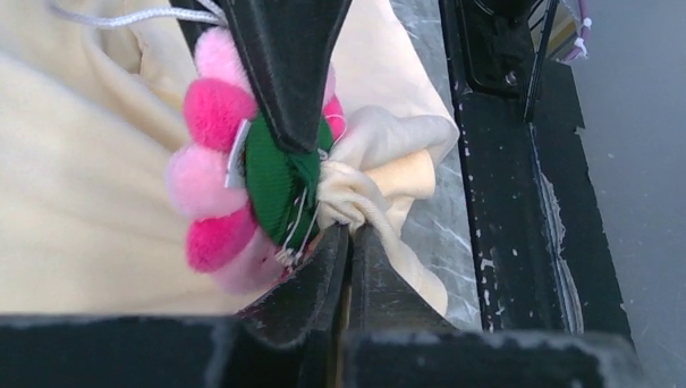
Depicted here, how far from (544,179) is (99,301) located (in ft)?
0.98

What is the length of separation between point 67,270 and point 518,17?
370mm

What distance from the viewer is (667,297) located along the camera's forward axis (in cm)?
35.6

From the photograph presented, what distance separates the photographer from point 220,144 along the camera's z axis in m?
0.11

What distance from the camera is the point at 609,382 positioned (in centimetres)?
3.1

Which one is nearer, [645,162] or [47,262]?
[47,262]

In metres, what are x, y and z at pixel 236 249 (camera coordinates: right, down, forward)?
(-0.024, 0.012, 0.114)

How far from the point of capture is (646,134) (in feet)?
1.40

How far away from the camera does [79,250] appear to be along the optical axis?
23.9 centimetres

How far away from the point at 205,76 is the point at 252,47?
12 mm

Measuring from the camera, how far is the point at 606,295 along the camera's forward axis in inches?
13.22

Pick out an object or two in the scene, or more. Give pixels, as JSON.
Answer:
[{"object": "garment", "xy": [373, 170]}]

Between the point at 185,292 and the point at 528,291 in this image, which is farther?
the point at 528,291

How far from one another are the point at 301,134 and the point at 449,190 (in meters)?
0.23

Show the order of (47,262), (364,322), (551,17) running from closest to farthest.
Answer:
(364,322)
(47,262)
(551,17)

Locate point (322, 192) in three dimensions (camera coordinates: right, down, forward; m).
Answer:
(-0.005, -0.001, 0.131)

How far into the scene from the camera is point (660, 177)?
40.9 centimetres

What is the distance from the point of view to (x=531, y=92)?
370 millimetres
